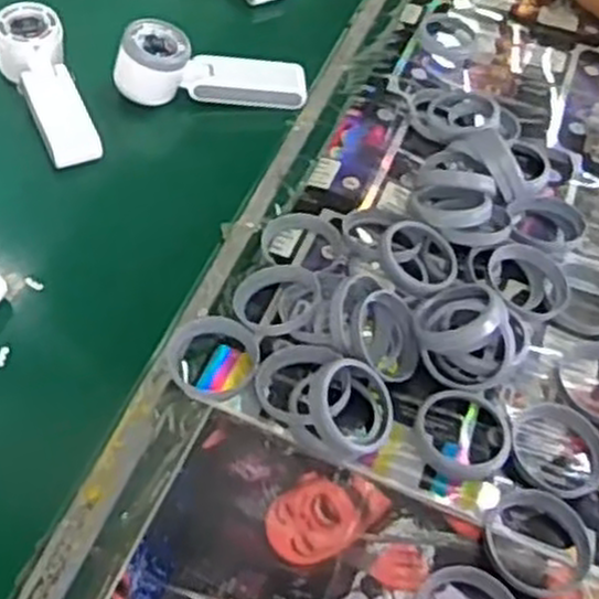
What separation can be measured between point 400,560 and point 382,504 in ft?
0.109

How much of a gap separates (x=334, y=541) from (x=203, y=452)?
9.2cm

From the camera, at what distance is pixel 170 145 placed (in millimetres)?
723

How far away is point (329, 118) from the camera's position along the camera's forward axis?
733 millimetres

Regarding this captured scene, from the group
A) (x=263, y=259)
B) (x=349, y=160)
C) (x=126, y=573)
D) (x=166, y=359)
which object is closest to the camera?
(x=126, y=573)

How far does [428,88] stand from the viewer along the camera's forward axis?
2.479 feet

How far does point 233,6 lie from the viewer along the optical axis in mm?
845

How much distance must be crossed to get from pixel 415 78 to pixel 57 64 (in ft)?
1.050

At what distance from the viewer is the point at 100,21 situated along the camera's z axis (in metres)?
0.797

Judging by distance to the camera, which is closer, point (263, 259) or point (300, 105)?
point (263, 259)

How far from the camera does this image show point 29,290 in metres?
0.598

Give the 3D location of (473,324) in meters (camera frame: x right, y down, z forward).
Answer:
(0.111, 0.015, 0.564)

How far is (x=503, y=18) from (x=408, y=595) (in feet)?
1.893

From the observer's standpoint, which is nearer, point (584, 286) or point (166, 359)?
point (166, 359)

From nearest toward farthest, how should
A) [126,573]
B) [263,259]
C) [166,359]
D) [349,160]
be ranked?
[126,573] → [166,359] → [263,259] → [349,160]

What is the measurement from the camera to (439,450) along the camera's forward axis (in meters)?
0.546

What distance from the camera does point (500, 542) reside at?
518 mm

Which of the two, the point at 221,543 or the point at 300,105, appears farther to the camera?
the point at 300,105

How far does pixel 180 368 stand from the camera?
55.8 centimetres

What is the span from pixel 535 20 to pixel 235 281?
18.44 inches

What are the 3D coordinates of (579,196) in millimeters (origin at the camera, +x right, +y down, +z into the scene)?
(225, -84, 708)

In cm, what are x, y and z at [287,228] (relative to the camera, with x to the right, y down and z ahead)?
(-0.9, -5.3, 63.8)

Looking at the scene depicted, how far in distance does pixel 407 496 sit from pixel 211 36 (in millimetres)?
492
